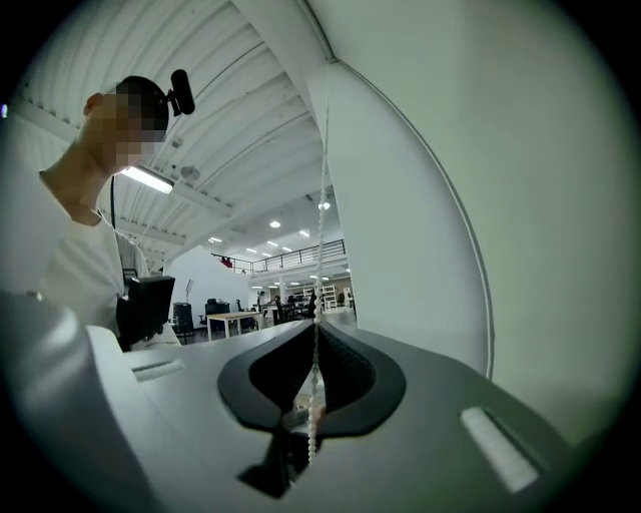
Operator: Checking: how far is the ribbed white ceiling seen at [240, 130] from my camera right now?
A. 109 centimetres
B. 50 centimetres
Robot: A
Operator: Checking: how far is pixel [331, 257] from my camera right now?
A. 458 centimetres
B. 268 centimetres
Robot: A
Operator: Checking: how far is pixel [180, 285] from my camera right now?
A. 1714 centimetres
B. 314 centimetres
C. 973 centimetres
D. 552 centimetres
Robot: B
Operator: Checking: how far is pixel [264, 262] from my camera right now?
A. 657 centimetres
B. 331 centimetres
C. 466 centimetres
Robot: C
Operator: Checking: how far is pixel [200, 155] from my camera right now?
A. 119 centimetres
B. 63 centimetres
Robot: A
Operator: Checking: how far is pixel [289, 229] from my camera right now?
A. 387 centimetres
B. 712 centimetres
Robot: A
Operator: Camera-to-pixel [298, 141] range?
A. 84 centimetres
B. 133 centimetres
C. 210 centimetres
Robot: B
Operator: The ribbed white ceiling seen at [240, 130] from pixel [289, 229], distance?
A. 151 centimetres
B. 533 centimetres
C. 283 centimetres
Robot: C
